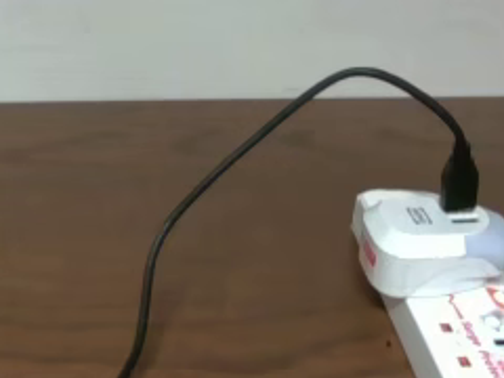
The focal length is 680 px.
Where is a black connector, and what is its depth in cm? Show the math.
Position in the image: (460, 181)
Edges: (459, 141), (459, 211)
Apparent size = 211 - 141 = 70 px
True size ≈ 3.5 cm
Depth = focal length × true size / apparent size = 680 × 3.5 / 70 = 34.0 cm
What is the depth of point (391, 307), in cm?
35.0
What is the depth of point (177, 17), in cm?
57.8
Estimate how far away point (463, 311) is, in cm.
31.8
